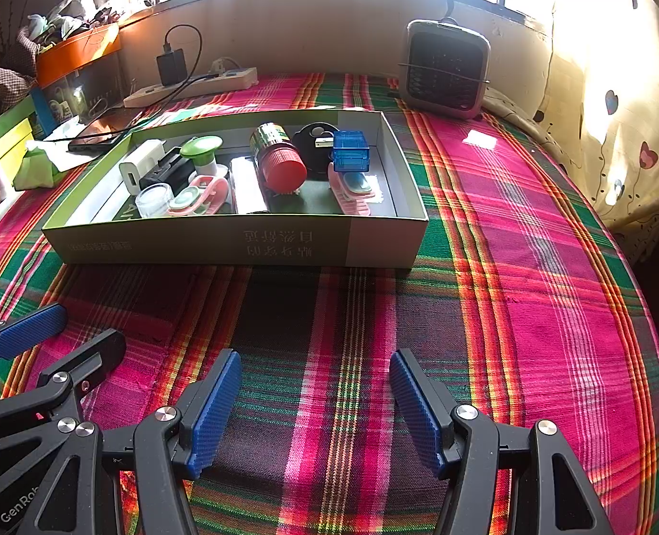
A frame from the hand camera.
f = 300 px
> How much extra depth does the point at (105, 244) have over the point at (407, 362)? Reply in plain English.
From the camera, the point at (105, 244) is more distant than the point at (407, 362) by 4cm.
> How far from the camera would you say the point at (263, 264) is? Reply in plain English.
The scene depth at the point at (263, 264) is 16cm.
> Is the point at (248, 294) less than 25cm from the camera? Reply YES or NO.
YES.
> Depth estimate for the point at (520, 322), please. Reply in plain English.
From the look of it, the point at (520, 322) is 14cm from the camera.
> Q: distance between the point at (248, 294) and the point at (374, 346)? Reply in plain English.
The straight-line distance between the point at (248, 294) and the point at (374, 346) is 7cm.
> Let me know the depth of the point at (506, 379). Reply in plain English.
The distance from the camera to the point at (506, 379) is 12cm.
